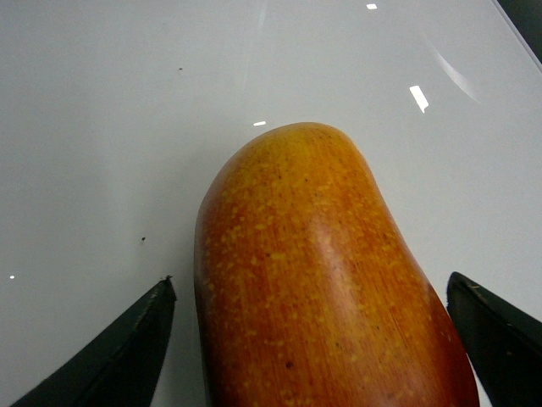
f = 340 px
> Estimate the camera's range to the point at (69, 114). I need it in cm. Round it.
Approx. 13 cm.
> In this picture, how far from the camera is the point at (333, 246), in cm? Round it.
Approx. 7 cm.
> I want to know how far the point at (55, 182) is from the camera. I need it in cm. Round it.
Approx. 12 cm.
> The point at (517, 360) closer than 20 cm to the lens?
Yes.
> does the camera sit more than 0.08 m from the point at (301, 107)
Yes.
